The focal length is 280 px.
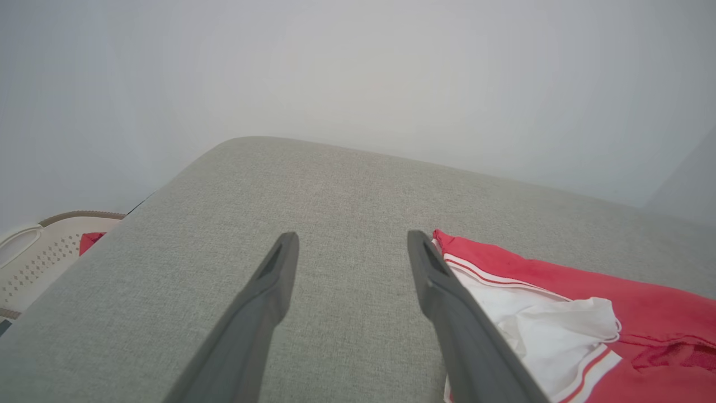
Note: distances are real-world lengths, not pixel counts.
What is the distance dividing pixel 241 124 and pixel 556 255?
2.211 ft

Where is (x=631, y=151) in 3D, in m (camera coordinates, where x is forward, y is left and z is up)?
(0.613, -0.645, 0.094)

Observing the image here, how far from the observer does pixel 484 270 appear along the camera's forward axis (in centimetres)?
25.6

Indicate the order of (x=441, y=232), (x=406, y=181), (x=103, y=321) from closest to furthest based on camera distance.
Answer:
1. (x=103, y=321)
2. (x=441, y=232)
3. (x=406, y=181)

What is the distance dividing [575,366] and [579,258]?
14.0 centimetres

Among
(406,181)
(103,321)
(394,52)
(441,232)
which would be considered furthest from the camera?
(394,52)

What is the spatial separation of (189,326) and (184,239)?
9.7cm

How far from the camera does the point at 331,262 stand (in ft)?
0.87

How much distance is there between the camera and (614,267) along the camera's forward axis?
0.933 ft

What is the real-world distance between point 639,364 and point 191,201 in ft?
1.51

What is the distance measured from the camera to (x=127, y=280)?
9.14 inches

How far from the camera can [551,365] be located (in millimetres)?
195

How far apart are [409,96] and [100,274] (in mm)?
573

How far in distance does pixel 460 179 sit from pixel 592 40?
40.9 cm

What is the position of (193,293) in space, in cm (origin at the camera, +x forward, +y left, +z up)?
(22.7, 13.7, -8.5)

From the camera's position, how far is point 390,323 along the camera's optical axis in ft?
0.74

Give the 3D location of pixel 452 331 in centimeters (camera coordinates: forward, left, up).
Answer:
(6.5, -2.3, -3.4)

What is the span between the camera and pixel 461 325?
6.5cm

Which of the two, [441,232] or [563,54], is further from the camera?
[563,54]

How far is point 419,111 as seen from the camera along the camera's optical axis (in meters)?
0.61

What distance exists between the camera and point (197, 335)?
204 mm

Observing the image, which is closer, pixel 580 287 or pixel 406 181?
pixel 580 287

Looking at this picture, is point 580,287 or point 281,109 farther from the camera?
point 281,109
